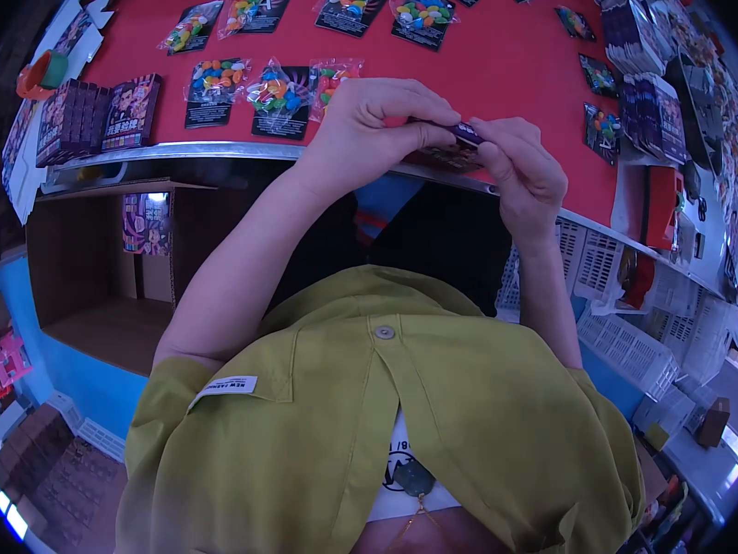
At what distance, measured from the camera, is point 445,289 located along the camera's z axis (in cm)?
32.4

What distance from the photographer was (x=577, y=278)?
0.842m

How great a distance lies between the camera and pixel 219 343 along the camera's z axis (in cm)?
20.7

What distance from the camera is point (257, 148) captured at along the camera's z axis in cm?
25.7

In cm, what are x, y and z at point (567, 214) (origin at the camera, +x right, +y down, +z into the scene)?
(25.7, -8.1, 29.6)

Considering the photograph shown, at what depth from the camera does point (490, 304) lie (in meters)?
0.449

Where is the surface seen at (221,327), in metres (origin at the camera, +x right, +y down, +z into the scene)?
(-0.119, 0.041, 0.205)

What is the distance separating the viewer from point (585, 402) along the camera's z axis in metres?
0.148

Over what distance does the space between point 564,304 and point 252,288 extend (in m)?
0.303

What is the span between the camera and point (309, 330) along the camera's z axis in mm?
188

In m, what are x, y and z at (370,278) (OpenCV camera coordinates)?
(0.001, 0.001, 0.298)

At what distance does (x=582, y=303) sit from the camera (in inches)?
42.69

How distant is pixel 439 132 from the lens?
17.8 cm

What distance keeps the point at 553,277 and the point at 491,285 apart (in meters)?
0.245
